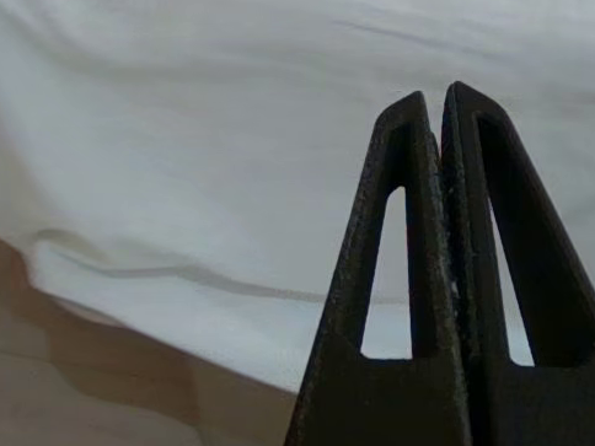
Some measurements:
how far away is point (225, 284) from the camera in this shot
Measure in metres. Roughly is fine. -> 0.51 metres
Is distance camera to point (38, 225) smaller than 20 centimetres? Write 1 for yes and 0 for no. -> 0
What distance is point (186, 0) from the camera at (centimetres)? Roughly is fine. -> 42 centimetres
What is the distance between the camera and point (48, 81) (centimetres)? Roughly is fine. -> 46 centimetres
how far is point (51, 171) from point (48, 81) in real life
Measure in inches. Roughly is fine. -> 2 inches
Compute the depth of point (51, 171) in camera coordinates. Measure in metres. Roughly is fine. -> 0.49 metres
